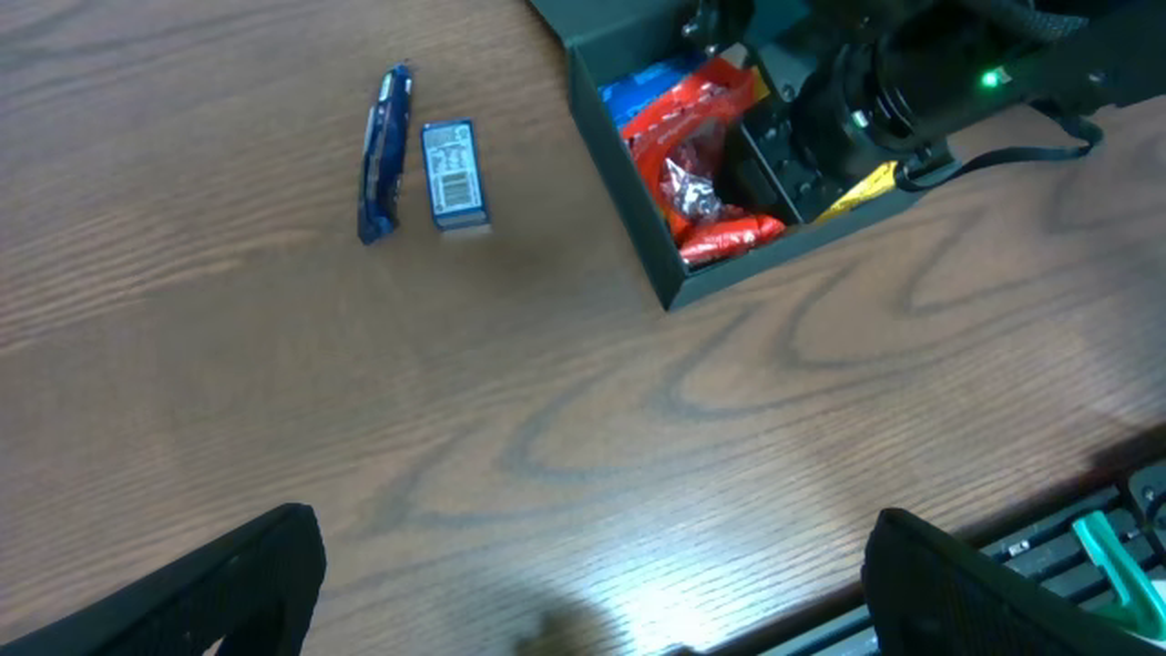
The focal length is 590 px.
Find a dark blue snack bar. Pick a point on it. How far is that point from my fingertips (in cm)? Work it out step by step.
Where the fingertips would meet: at (581, 538), depth ~ 9.5 cm
Dark blue snack bar: at (387, 130), depth ~ 43.9 cm
Ahead = object depth - fingertip depth = 43.9 - 9.5 = 34.4 cm
Right of the fingertips ~ -14.8 cm
Down from the fingertips ~ -18.2 cm
Total distance = sqrt(ahead**2 + right**2 + down**2) = sqrt(34.4**2 + (-14.8)**2 + (-18.2)**2) = 41.6 cm
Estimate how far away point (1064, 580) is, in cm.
37.8
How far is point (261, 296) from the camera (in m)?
0.441
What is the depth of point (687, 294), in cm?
40.6
